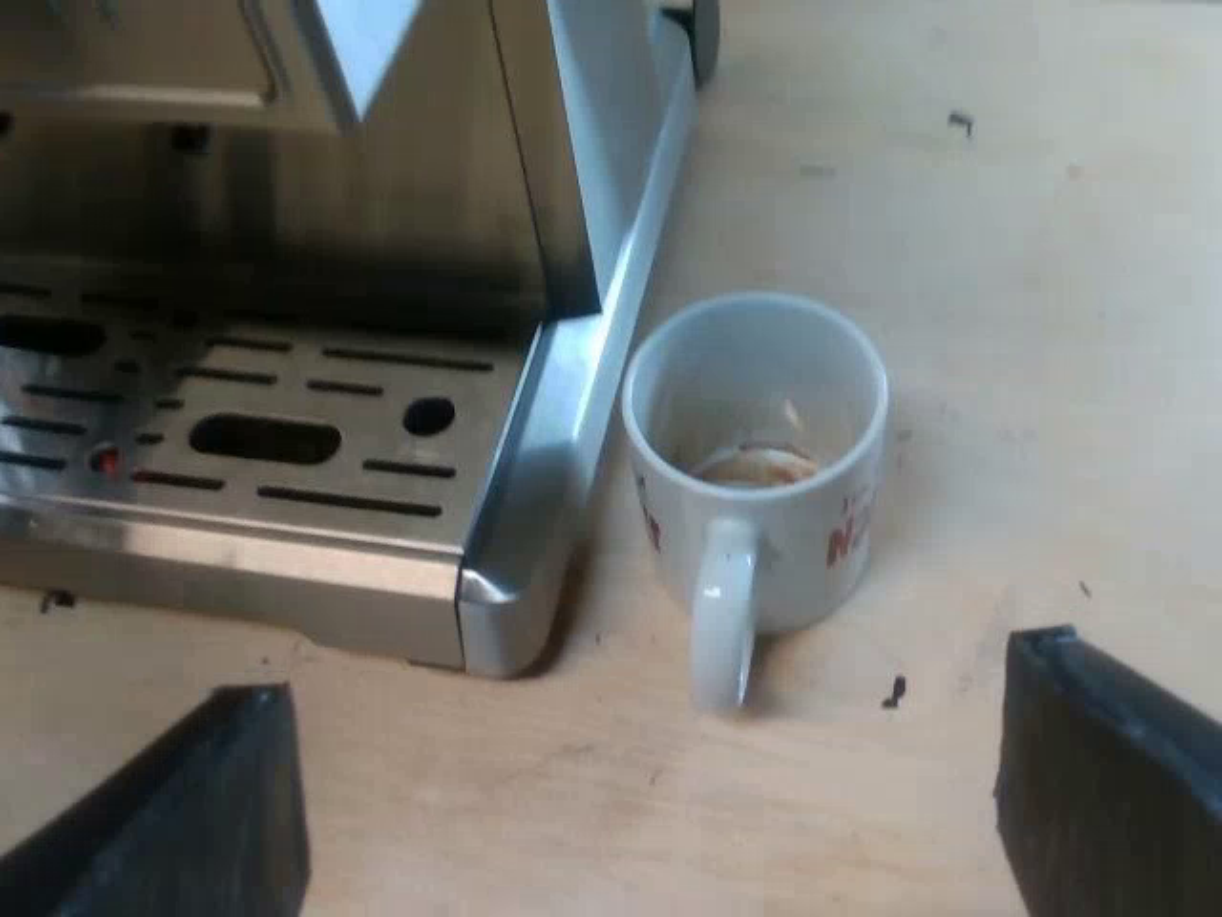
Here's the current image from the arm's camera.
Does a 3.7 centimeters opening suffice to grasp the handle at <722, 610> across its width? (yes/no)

Yes

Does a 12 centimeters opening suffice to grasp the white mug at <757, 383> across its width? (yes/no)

Yes

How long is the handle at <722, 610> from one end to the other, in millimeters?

around 61 millimeters

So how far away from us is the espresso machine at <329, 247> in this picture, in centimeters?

43.7 centimeters, roughly.

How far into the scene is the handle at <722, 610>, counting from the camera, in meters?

About 0.337 meters.

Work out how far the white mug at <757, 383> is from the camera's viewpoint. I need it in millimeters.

About 406 millimeters from the camera.

